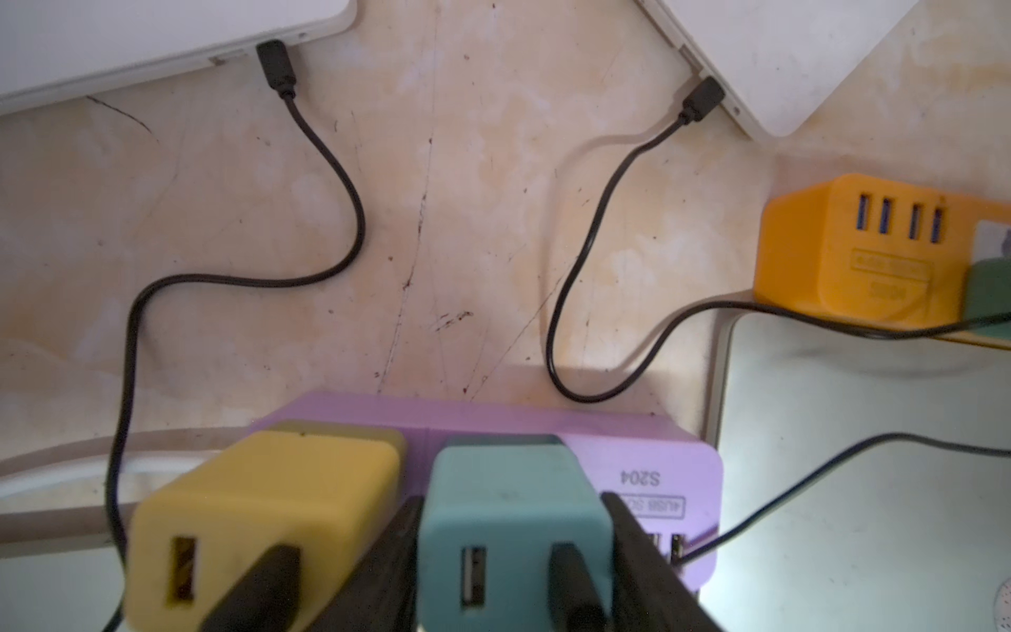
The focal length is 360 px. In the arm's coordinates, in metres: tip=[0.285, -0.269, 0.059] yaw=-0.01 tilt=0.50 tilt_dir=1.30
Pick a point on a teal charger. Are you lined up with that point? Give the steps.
Teal charger: pixel (508, 476)
Spot straight below the gripper: (509, 513)
Gap right in the image ≈ -0.001 m
Gap up in the image ≈ 0.013 m
Image right, in the arm's axes = (cos(yaw), sin(yaw)) = (cos(-0.01), sin(-0.01)) = (1.000, -0.010)
Image up, in the arm's axes = (-sin(yaw), cos(yaw)) = (0.010, 1.000)
Move = gap right · image right + gap up · image up = -0.001 · (1.000, -0.010) + 0.013 · (0.010, 1.000) = (-0.001, 0.013) m
Goal = tip + move = (0.285, -0.269) + (-0.001, 0.013) = (0.284, -0.256) m
Distance to move = √((-0.001)² + 0.013²) = 0.013 m
Lined up (within 0.02 m)? 0.013 < 0.02, so yes
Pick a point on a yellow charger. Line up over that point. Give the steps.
Yellow charger: pixel (263, 493)
Spot straight below the gripper: (509, 513)
Gap right in the image ≈ -0.051 m
Gap up in the image ≈ 0.017 m
Image right, in the arm's axes = (cos(yaw), sin(yaw)) = (cos(-0.01), sin(-0.01)) = (1.000, -0.010)
Image up, in the arm's axes = (-sin(yaw), cos(yaw)) = (0.010, 1.000)
Move = gap right · image right + gap up · image up = -0.051 · (1.000, -0.010) + 0.017 · (0.010, 1.000) = (-0.051, 0.018) m
Goal = tip + move = (0.285, -0.269) + (-0.051, 0.018) = (0.234, -0.251) m
Distance to move = √((-0.051)² + 0.018²) = 0.054 m
Lined up to begin with (within 0.02 m)? 0.054 ≥ 0.02, so no
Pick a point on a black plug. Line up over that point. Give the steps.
Black plug: pixel (276, 65)
Spot straight below the gripper: (509, 513)
Gap right in the image ≈ -0.076 m
Gap up in the image ≈ 0.133 m
Image right, in the arm's axes = (cos(yaw), sin(yaw)) = (cos(-0.01), sin(-0.01)) = (1.000, -0.010)
Image up, in the arm's axes = (-sin(yaw), cos(yaw)) = (0.010, 1.000)
Move = gap right · image right + gap up · image up = -0.076 · (1.000, -0.010) + 0.133 · (0.010, 1.000) = (-0.075, 0.134) m
Goal = tip + move = (0.285, -0.269) + (-0.075, 0.134) = (0.210, -0.135) m
Distance to move = √((-0.075)² + 0.134²) = 0.154 m
Lined up to begin with (within 0.02 m)? 0.154 ≥ 0.02, so no
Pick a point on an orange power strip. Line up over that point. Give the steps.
Orange power strip: pixel (820, 258)
Spot straight below the gripper: (509, 513)
Gap right in the image ≈ 0.117 m
Gap up in the image ≈ 0.069 m
Image right, in the arm's axes = (cos(yaw), sin(yaw)) = (cos(-0.01), sin(-0.01)) = (1.000, -0.010)
Image up, in the arm's axes = (-sin(yaw), cos(yaw)) = (0.010, 1.000)
Move = gap right · image right + gap up · image up = 0.117 · (1.000, -0.010) + 0.069 · (0.010, 1.000) = (0.118, 0.068) m
Goal = tip + move = (0.285, -0.269) + (0.118, 0.068) = (0.403, -0.201) m
Distance to move = √(0.118² + 0.068²) = 0.136 m
Lined up to begin with (within 0.02 m)? 0.136 ≥ 0.02, so no
